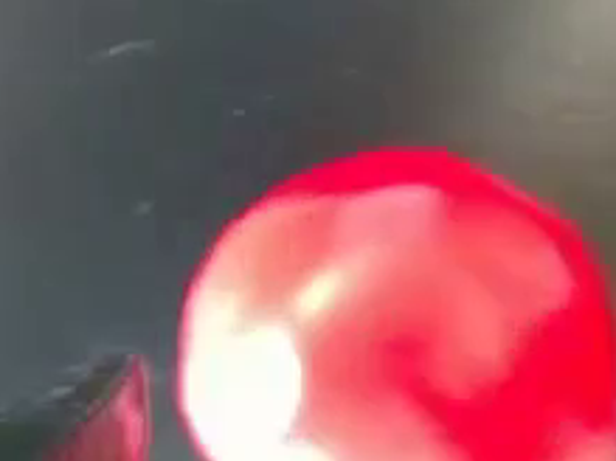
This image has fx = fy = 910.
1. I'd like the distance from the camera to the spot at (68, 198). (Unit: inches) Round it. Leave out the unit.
7
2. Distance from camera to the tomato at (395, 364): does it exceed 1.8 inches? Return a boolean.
True
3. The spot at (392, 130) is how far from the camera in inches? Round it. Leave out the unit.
7
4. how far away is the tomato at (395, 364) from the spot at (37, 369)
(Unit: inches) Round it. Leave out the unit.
4
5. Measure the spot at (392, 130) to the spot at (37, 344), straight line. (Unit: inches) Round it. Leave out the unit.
3
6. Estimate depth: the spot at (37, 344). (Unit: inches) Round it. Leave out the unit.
7
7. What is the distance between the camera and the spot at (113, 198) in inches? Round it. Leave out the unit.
7
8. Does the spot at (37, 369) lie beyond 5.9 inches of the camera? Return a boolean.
True
